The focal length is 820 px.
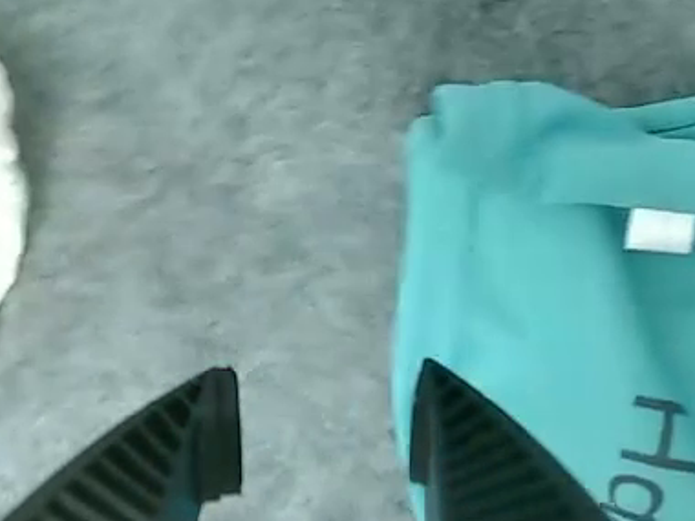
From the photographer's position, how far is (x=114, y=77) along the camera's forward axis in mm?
219

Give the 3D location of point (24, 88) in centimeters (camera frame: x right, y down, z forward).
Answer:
(-8.8, -4.7, 22.0)

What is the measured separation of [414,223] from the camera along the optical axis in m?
0.21

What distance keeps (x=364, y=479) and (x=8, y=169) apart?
129 mm

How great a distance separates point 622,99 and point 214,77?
4.18 inches

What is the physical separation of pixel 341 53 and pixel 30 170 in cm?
9.1

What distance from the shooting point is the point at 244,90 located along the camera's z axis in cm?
21.9

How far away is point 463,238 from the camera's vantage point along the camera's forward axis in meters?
0.21

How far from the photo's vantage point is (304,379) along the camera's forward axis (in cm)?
23.3

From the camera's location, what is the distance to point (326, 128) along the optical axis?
0.22 meters

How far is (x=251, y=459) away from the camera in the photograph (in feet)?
0.78

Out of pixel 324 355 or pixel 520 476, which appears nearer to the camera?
pixel 520 476

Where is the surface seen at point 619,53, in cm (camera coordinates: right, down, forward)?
(6.9, -5.3, 21.6)

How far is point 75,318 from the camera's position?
0.758 feet

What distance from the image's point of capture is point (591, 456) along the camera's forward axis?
21.1 cm

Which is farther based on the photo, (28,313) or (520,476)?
(28,313)

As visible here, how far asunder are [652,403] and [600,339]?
0.02 metres

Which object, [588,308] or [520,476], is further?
[588,308]

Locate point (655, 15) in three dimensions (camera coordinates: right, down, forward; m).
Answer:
(0.077, -0.062, 0.214)

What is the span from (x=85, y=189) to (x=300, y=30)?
0.241ft
